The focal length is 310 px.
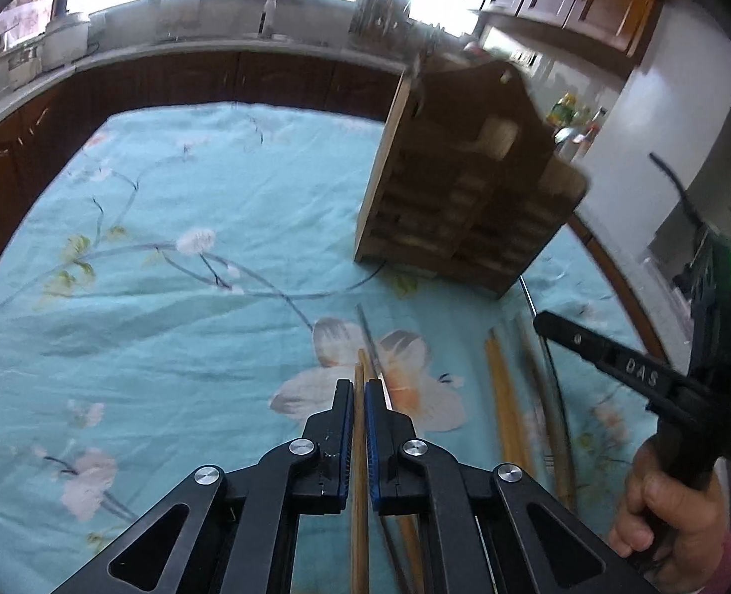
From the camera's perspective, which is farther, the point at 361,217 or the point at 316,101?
the point at 316,101

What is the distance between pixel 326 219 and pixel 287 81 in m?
0.998

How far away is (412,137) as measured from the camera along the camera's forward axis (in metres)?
0.161

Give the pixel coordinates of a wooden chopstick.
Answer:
(359, 532)

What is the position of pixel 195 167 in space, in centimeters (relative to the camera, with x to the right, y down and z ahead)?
(-17.1, -13.4, 26.0)

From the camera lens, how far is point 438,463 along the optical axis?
0.066m

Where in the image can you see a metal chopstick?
(369, 339)

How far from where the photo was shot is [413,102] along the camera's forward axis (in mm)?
145

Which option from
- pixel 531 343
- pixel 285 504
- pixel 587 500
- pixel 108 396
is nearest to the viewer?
pixel 285 504

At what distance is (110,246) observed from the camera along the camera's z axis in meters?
0.173

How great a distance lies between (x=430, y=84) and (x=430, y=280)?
15.5 cm

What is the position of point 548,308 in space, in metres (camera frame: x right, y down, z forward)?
(0.188, 0.010, 0.278)

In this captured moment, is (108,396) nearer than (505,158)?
Yes

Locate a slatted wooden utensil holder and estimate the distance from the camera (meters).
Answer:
[466,202], 0.193 meters

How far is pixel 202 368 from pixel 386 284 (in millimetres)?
140

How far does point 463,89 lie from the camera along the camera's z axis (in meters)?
0.181

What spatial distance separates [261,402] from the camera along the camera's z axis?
0.148 metres

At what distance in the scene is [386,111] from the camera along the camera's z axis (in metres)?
1.074

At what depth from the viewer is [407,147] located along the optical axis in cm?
16.6

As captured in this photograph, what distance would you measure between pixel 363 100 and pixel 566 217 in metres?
1.100

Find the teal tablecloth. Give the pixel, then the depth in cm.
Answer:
(171,292), 17.0 cm
